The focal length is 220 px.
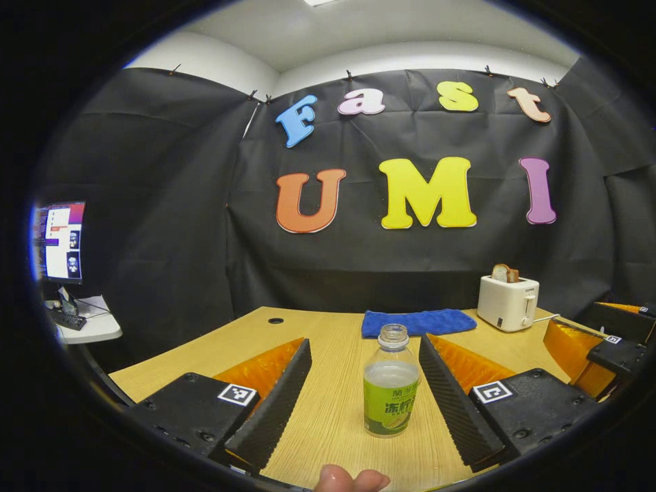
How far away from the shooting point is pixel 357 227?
71.8 cm

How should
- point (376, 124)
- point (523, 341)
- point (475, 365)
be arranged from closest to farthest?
point (475, 365) → point (523, 341) → point (376, 124)

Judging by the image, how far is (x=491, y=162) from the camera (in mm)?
586

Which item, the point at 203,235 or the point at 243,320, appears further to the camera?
the point at 203,235

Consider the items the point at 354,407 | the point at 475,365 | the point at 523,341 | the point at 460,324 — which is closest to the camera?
the point at 475,365

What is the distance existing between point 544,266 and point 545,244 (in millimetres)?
92

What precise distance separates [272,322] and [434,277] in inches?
20.97

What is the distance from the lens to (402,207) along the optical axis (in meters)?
0.678

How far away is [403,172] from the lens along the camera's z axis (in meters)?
0.693

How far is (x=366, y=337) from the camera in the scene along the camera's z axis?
1.621 ft

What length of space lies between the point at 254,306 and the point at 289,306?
0.158 m

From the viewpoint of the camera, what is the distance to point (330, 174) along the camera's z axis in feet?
2.621

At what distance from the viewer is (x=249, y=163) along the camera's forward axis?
93.2 centimetres

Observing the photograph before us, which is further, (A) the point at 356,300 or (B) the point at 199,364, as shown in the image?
(A) the point at 356,300

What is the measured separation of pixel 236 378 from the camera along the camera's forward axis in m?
0.088

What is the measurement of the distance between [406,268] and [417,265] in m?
0.034

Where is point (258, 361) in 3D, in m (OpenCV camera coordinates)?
(-0.044, 0.077, 0.109)

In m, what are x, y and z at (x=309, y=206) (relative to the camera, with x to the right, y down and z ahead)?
(-0.069, -0.167, 0.794)

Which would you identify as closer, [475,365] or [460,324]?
[475,365]

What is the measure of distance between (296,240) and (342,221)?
18.2 centimetres

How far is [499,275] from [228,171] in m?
1.170

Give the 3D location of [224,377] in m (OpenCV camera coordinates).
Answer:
(-0.058, 0.077, 0.086)

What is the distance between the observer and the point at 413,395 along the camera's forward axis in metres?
0.150
